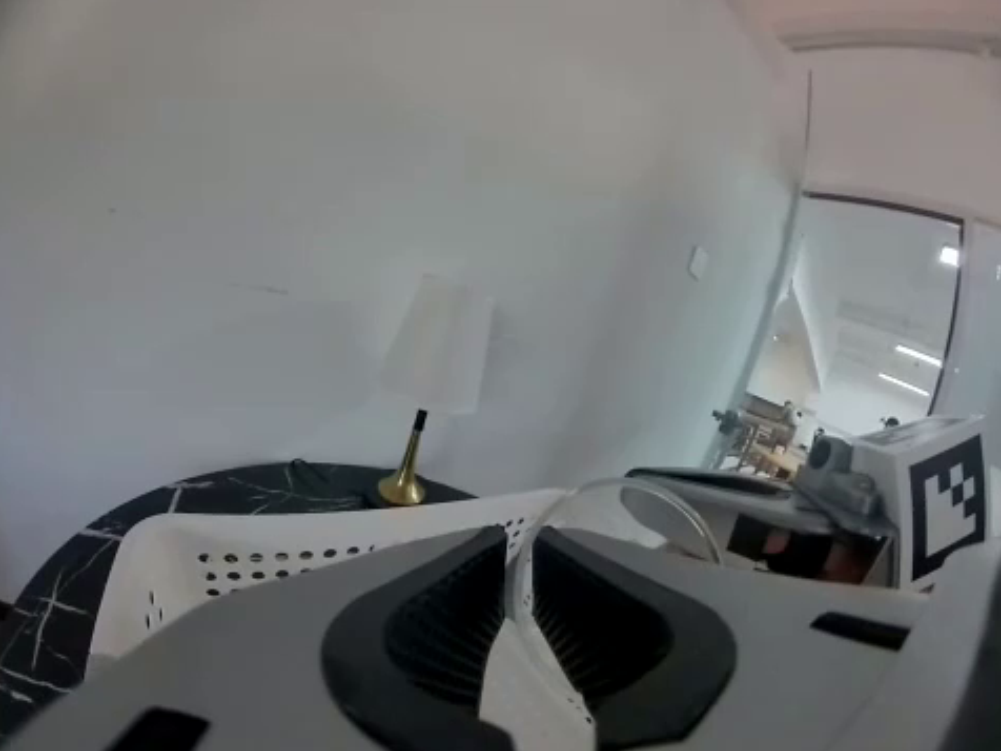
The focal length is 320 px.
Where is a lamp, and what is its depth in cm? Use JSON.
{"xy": [438, 354], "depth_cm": 43.3}
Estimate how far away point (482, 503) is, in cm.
26.7
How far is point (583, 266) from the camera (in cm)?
69.7
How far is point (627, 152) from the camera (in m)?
0.65
